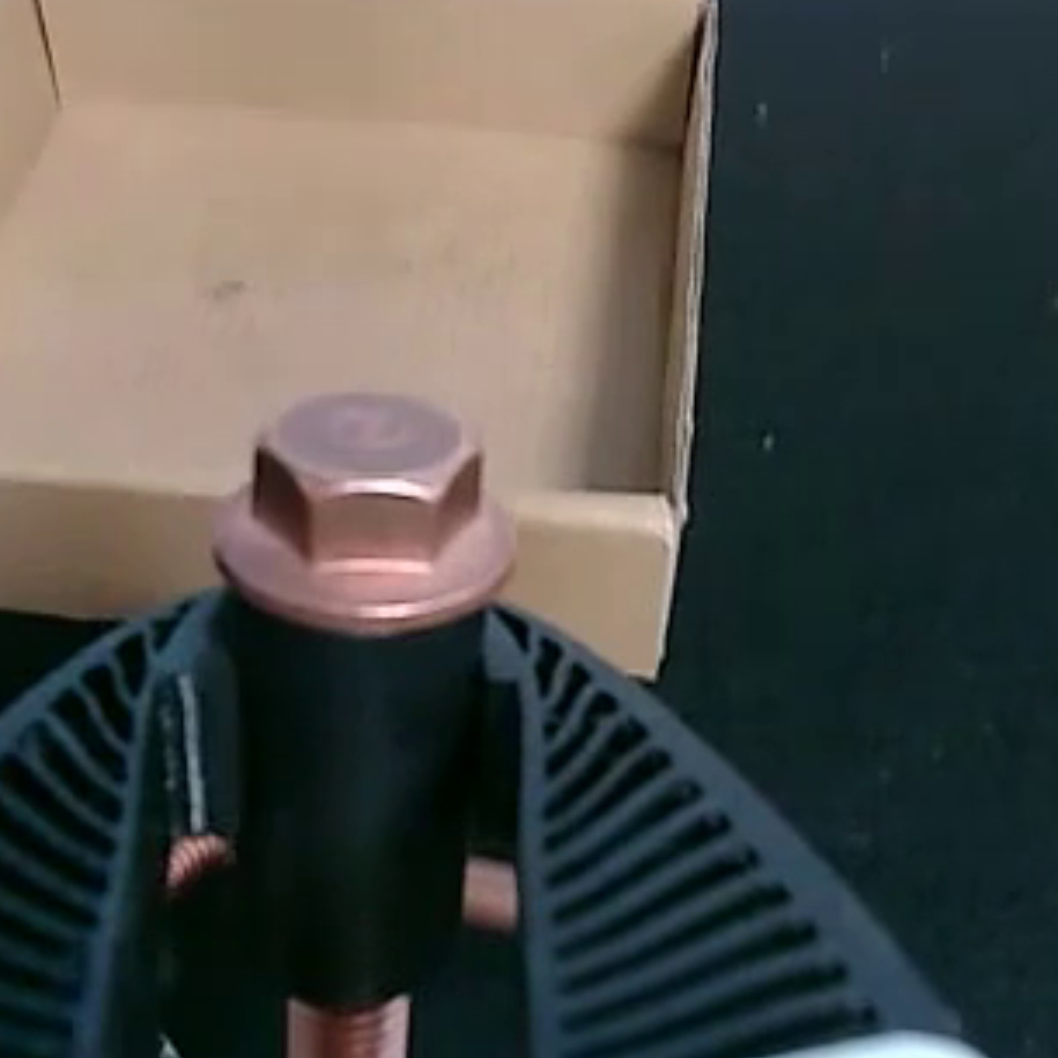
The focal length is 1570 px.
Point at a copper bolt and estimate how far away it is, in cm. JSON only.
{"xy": [362, 529], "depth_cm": 11.4}
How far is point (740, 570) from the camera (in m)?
0.28
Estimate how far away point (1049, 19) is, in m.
0.40
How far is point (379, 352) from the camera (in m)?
0.33
